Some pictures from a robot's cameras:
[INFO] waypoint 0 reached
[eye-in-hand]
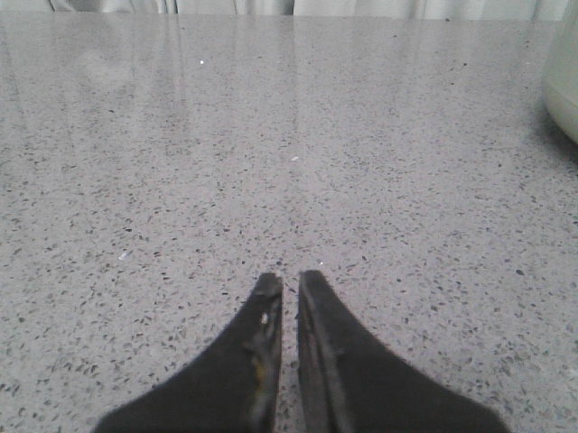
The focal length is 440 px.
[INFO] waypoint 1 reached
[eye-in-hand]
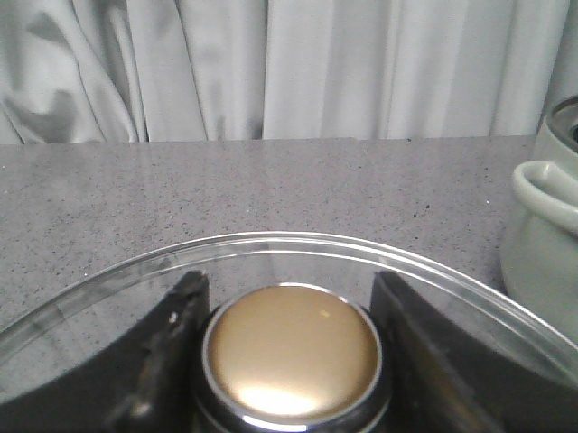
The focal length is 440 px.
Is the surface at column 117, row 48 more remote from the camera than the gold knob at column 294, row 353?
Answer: yes
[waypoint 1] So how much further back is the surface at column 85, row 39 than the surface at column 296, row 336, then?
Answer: roughly 45.0 cm
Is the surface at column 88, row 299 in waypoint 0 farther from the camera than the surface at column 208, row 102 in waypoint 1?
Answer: no
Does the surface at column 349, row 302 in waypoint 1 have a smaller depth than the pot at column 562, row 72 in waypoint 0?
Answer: yes
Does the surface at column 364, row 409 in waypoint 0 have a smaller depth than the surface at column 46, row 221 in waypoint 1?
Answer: yes
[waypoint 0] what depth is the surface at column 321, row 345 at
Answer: roughly 7.6 cm
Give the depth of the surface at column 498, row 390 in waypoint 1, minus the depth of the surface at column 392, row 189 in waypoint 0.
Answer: -18.6 cm
